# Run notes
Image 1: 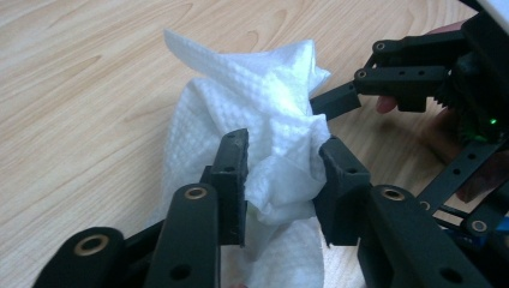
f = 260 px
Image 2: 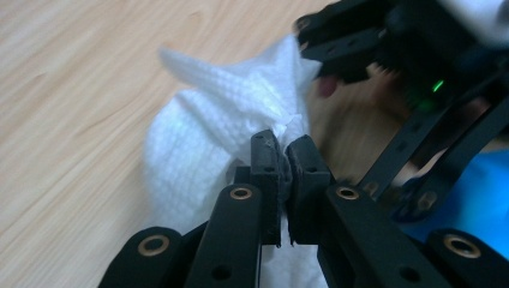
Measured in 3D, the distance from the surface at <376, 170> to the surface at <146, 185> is 13.2 cm.
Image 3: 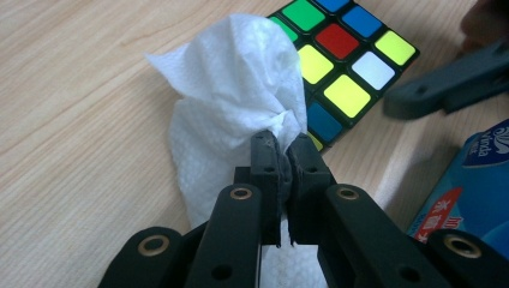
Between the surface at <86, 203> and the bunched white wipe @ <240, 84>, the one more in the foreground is the bunched white wipe @ <240, 84>.
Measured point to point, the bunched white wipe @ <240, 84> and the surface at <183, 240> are 5.2 cm apart.
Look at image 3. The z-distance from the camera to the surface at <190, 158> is 11.4 cm.
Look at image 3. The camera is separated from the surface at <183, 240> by 6.0 cm.
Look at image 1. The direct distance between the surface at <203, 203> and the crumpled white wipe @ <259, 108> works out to 4.7 cm.
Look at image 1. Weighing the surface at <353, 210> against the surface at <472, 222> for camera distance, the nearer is the surface at <353, 210>.
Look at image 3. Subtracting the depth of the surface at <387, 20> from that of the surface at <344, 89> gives -9.7 cm.
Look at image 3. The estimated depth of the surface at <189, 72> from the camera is 10.7 cm.
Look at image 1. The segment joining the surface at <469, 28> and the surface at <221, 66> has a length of 12.8 cm.
